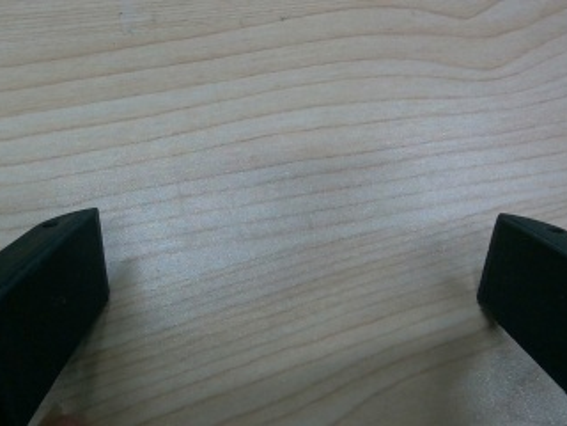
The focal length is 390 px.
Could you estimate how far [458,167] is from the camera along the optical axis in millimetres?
127

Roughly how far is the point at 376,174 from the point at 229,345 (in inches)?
2.72

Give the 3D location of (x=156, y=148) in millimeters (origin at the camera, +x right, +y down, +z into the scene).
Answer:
(-42, -21, 123)

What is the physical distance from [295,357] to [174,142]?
3.00 inches

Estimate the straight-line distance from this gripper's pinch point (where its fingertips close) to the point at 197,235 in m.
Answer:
0.028

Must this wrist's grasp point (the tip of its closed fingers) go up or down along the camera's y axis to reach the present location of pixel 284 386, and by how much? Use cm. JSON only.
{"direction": "down", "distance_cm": 3.9}

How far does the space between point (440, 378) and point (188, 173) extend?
9.5 cm

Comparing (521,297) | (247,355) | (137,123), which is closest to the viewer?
(521,297)

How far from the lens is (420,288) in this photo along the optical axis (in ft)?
0.382

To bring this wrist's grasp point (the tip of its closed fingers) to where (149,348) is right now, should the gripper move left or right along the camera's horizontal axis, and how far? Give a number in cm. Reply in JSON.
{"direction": "left", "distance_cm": 3.9}

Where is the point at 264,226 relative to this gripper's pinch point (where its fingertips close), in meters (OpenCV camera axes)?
(-0.008, -0.003, 0.005)

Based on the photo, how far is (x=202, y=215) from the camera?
118 mm

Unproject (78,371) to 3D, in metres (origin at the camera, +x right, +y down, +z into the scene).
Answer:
(-0.048, 0.038, 0.087)

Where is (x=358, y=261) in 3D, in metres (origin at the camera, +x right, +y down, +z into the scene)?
(0.022, 0.015, 0.117)

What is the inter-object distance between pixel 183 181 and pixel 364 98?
67 millimetres

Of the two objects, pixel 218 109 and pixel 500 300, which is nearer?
pixel 500 300

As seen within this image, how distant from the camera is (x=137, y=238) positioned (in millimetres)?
114

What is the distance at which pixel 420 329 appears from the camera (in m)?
0.112

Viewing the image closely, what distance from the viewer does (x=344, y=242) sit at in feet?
0.390

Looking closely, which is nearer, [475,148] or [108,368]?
[108,368]

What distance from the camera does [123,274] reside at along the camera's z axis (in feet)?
0.362

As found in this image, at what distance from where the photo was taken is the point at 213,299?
0.110m

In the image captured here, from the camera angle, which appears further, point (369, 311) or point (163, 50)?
point (163, 50)

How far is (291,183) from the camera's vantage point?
0.123 metres

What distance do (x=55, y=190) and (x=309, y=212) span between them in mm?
80

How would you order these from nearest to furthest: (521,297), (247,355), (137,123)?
(521,297) < (247,355) < (137,123)

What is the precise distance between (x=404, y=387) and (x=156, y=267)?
0.078 m
